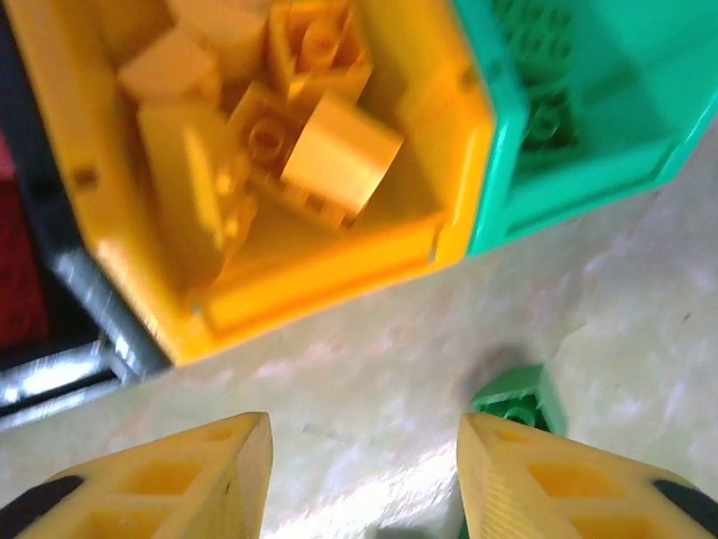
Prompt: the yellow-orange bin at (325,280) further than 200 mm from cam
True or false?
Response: False

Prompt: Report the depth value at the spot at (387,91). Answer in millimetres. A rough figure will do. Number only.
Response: 174

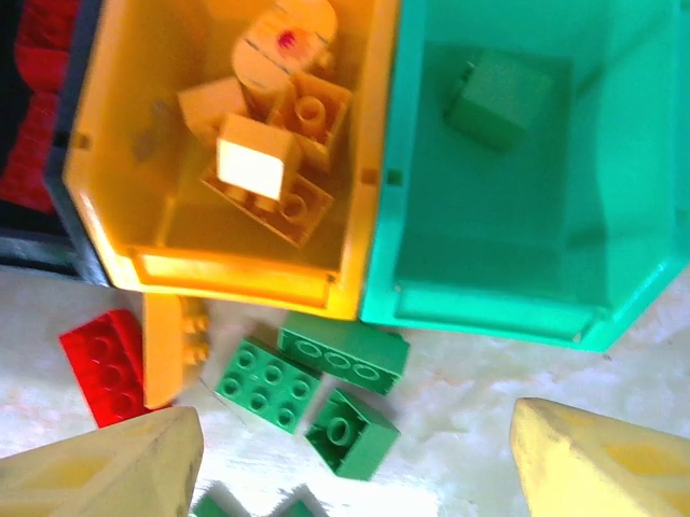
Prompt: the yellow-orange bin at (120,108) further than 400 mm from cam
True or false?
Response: False

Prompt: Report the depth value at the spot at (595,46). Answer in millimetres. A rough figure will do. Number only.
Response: 225

